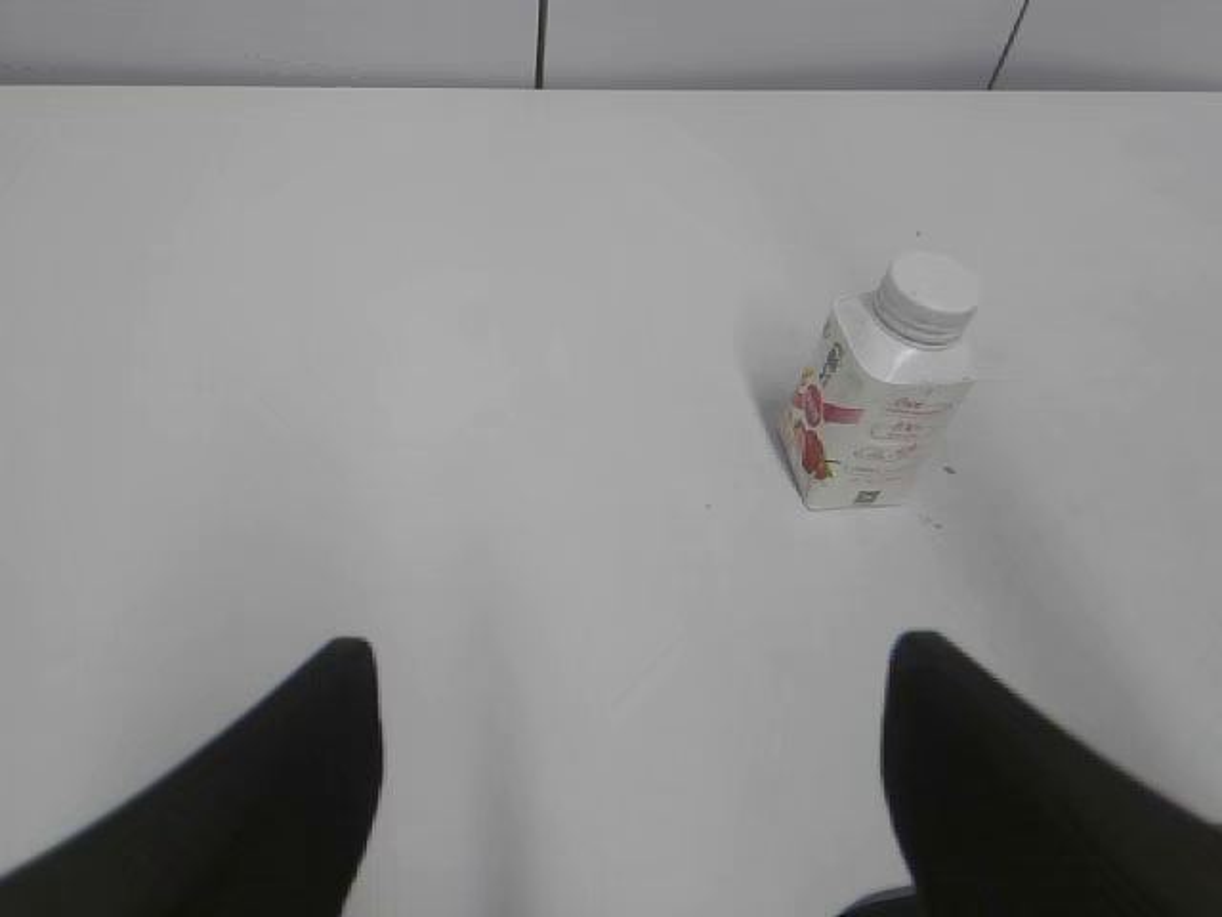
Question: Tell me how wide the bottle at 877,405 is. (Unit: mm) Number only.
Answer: 60

